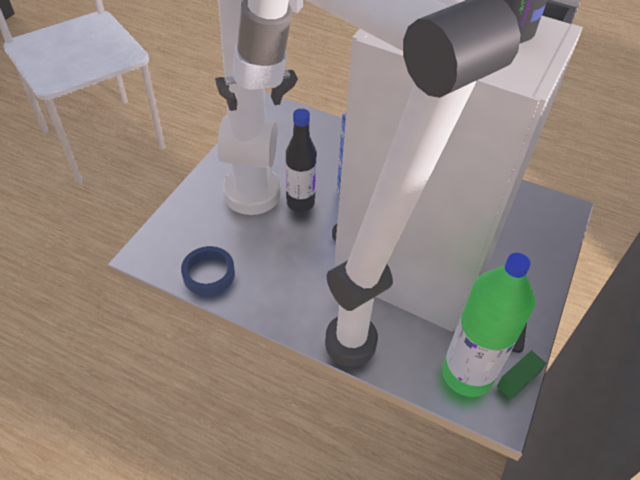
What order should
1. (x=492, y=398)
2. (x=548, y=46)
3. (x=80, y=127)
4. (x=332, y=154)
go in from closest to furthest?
(x=548, y=46) → (x=492, y=398) → (x=332, y=154) → (x=80, y=127)

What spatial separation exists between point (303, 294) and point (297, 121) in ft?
1.031

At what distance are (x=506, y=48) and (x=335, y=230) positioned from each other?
727 millimetres

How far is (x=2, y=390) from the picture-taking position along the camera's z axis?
200.0cm

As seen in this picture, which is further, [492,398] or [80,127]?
[80,127]

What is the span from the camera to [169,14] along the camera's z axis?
341.6cm

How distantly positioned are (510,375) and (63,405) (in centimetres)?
150.8

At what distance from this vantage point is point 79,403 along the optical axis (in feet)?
6.497

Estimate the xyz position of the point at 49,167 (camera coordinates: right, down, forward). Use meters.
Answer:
(-1.148, -0.308, 2.642)

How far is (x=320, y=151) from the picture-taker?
1.392 meters

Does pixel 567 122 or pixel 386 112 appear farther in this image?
pixel 567 122

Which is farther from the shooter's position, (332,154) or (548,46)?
(332,154)

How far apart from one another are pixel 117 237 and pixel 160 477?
0.965m

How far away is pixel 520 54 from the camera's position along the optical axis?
0.769 metres

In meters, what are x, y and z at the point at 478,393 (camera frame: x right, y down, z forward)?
(0.260, 0.252, 1.021)

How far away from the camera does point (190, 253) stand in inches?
46.02

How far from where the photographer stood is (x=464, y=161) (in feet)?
2.712

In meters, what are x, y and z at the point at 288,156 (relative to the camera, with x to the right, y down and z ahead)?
(-0.059, -0.157, 1.174)

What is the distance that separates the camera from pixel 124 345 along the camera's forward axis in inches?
83.32

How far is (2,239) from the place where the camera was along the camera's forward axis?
2389 millimetres

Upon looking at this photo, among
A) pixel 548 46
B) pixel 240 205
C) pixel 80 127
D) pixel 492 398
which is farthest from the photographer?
pixel 80 127

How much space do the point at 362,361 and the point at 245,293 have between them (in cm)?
25.4

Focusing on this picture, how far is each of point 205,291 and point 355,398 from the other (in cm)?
103.7
